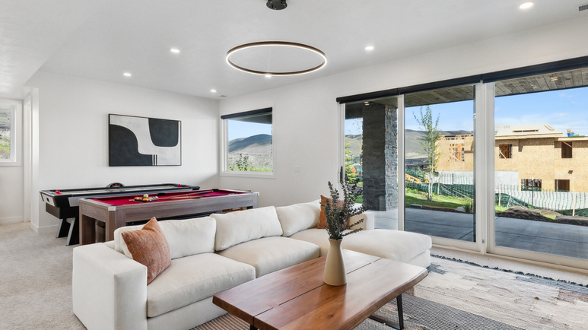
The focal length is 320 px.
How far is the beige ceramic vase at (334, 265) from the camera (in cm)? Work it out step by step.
Endpoints: (335, 239), (334, 286)
Actual size ≈ 30.0 cm
Size in pixels = sqrt((335 - 334)^2 + (286 - 239)^2) = 47 px
Depth = focal length * actual size / size in pixels = 320 * 30.0 / 47 = 204.3 cm
